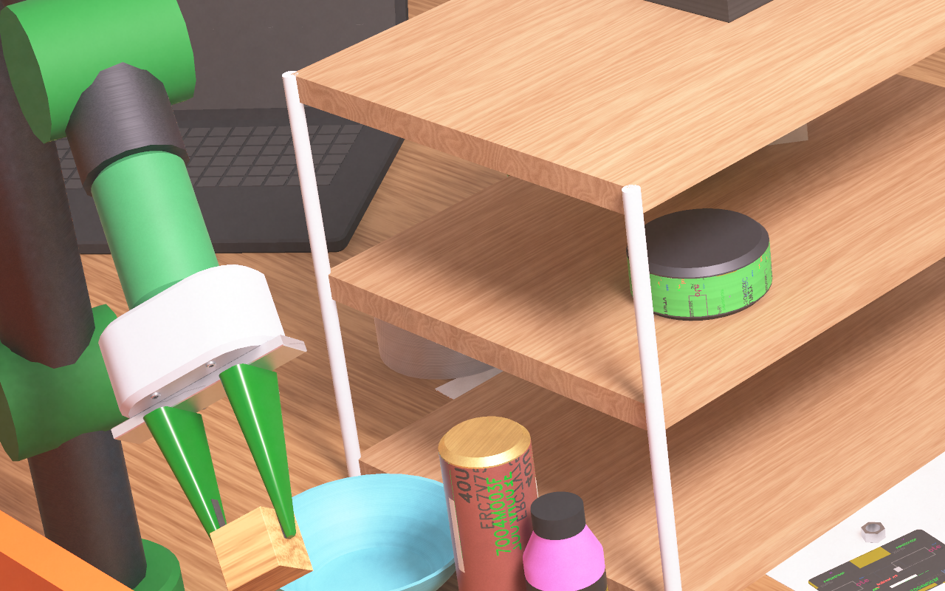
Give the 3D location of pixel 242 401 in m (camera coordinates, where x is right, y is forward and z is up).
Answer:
(-0.109, 1.314, -0.050)

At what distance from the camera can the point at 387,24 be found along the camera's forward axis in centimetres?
227.8

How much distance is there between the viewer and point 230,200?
7.157ft

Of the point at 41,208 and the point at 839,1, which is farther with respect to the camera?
the point at 839,1

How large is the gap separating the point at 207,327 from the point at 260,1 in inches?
40.14

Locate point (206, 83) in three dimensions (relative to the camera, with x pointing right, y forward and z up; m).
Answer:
(-0.223, 2.323, 0.178)

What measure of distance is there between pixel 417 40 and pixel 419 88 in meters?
0.074

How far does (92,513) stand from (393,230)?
0.557 meters

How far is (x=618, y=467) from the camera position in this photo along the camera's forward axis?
1.748 meters

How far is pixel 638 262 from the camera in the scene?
1492 millimetres

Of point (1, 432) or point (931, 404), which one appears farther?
point (931, 404)

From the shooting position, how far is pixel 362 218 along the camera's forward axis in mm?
2152

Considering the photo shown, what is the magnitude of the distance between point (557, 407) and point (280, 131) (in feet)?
1.811

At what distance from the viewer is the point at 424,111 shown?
159.9 cm

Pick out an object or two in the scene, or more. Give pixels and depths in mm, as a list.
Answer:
- can [706,264]: 1608 mm
- bottle [562,547]: 1545 mm

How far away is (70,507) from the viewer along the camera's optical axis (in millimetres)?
1621

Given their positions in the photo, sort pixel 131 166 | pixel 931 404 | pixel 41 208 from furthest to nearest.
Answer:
pixel 931 404, pixel 41 208, pixel 131 166

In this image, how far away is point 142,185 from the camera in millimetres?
1356
